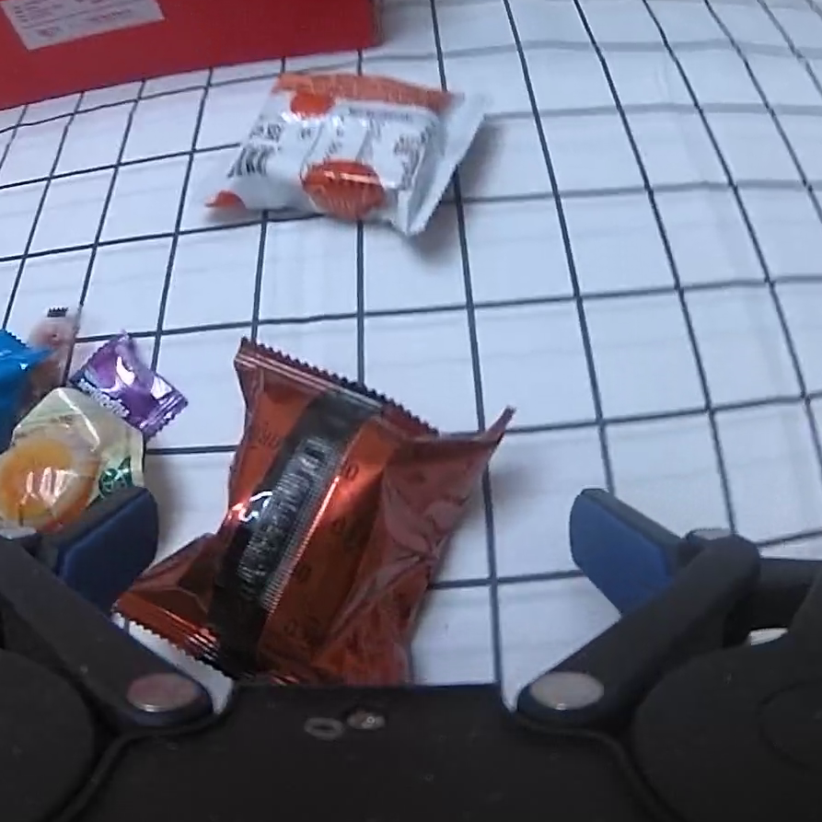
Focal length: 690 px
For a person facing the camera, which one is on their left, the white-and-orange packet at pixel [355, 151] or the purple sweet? The white-and-orange packet
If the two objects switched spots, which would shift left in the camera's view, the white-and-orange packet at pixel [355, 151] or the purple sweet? The white-and-orange packet
